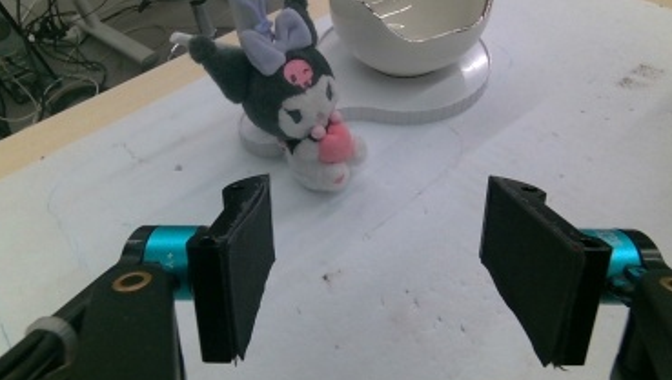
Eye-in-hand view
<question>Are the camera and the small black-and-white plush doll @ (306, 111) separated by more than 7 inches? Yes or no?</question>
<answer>Yes.</answer>
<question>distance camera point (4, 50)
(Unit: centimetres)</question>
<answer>~126.4 centimetres.</answer>
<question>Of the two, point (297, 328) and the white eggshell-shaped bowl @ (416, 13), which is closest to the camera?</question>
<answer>Point (297, 328).</answer>
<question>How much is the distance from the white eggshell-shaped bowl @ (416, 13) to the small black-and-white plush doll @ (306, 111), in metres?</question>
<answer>~0.193 metres.</answer>
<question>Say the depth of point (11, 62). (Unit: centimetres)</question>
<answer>~129.1 centimetres.</answer>
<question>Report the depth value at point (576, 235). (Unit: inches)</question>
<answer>~2.9 inches.</answer>
